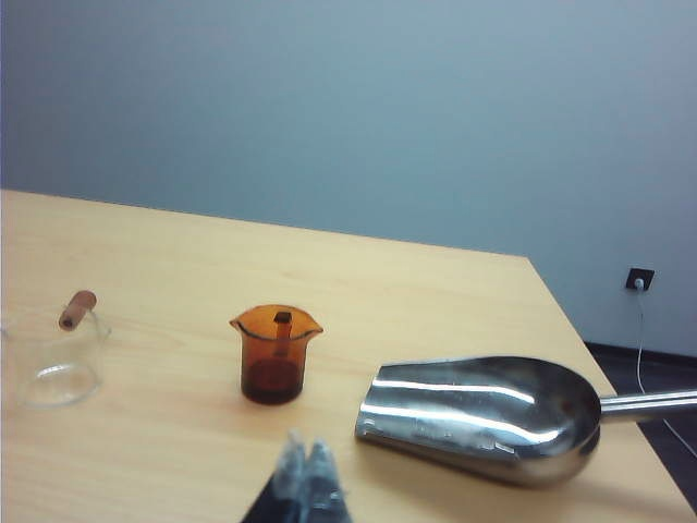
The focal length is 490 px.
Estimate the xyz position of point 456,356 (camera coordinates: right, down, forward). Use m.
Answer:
(0.101, 0.096, 0.488)

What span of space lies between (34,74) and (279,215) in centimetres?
100.4

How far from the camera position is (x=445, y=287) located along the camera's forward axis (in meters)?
0.648

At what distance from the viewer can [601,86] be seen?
1712 mm

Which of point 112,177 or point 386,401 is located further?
point 112,177

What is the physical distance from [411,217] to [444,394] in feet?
5.104

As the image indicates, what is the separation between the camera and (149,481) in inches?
12.18

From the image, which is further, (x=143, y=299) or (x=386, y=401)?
(x=143, y=299)

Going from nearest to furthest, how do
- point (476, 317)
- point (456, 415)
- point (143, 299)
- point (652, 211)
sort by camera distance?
point (456, 415)
point (143, 299)
point (476, 317)
point (652, 211)

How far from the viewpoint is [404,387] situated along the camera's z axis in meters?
0.398

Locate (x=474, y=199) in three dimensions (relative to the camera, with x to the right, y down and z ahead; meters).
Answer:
(0.454, -0.228, 1.884)

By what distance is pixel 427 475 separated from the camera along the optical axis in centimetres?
33.9

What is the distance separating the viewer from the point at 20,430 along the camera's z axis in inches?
13.20

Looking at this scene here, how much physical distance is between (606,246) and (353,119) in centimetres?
109.1

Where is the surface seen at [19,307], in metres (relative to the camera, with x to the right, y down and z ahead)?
(-0.327, 0.047, 0.484)

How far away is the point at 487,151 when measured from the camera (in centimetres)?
181.4

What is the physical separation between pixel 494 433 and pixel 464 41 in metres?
1.596

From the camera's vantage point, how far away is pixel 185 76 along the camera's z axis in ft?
5.779

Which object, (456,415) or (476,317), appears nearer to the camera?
(456,415)

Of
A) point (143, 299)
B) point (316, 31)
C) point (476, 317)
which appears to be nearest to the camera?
point (143, 299)

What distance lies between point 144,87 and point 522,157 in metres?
1.388

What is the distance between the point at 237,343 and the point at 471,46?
154.2 centimetres

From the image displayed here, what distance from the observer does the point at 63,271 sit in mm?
566
